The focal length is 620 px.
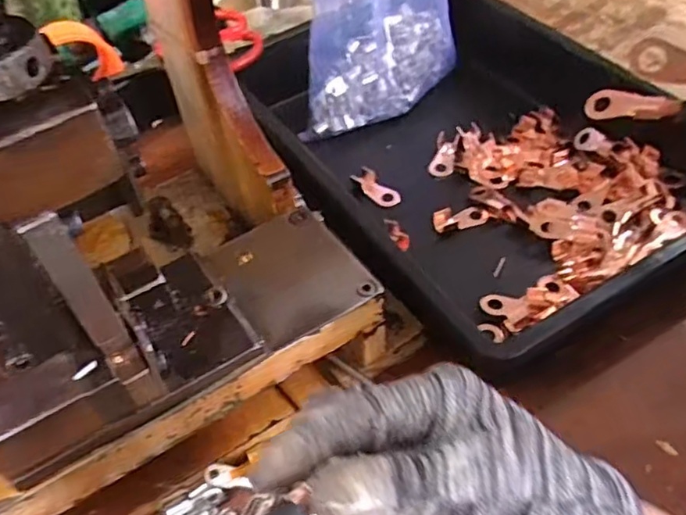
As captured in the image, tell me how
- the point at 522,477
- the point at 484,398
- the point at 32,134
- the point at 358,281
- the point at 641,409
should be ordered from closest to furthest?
the point at 32,134
the point at 522,477
the point at 484,398
the point at 358,281
the point at 641,409

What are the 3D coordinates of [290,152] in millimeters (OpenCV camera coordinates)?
(-38, -74, 448)

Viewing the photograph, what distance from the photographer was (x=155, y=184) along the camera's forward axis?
529 millimetres

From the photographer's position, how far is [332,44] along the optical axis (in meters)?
0.535

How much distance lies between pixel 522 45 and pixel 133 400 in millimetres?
431

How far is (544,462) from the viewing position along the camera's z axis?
208 millimetres

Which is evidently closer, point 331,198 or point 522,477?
point 522,477

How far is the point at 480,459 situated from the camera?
0.202m

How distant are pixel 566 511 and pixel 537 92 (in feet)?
1.382

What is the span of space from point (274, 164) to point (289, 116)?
190 mm

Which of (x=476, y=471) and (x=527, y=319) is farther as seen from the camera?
(x=527, y=319)

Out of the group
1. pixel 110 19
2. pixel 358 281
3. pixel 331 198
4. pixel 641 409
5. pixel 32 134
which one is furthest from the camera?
pixel 110 19

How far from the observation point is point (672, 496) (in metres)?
0.337

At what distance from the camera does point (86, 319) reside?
0.235m

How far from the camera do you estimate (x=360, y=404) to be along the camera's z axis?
0.699 ft

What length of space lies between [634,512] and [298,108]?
0.438 metres

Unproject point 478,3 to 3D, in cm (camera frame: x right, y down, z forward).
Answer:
(11.7, -22.0, 56.5)

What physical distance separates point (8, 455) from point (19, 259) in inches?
4.34

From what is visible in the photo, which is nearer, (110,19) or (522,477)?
(522,477)

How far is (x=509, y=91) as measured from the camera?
0.580m

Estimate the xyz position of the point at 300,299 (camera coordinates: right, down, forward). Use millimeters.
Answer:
(-24, 24, 343)

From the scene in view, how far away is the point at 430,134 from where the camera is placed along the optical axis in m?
0.548

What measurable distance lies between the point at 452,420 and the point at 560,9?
23.37 inches
